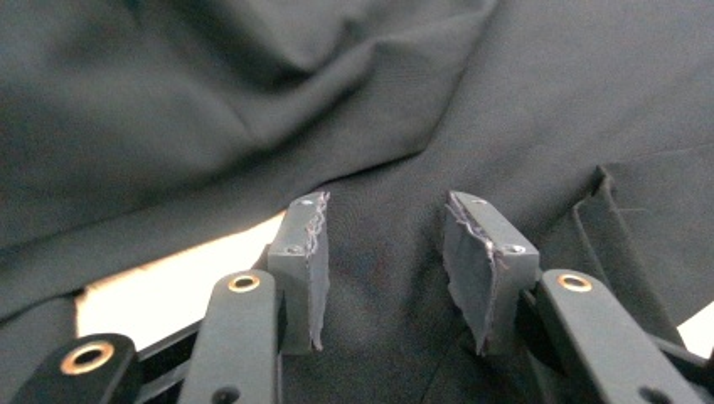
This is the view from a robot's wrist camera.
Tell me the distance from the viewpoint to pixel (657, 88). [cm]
Approximately 16.0 cm.
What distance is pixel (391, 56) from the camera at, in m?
Approximately 0.149 m.
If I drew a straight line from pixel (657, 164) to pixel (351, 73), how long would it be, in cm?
Approximately 11.8 cm.
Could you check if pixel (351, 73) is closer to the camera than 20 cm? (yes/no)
Yes.
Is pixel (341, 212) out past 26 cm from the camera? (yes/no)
No.
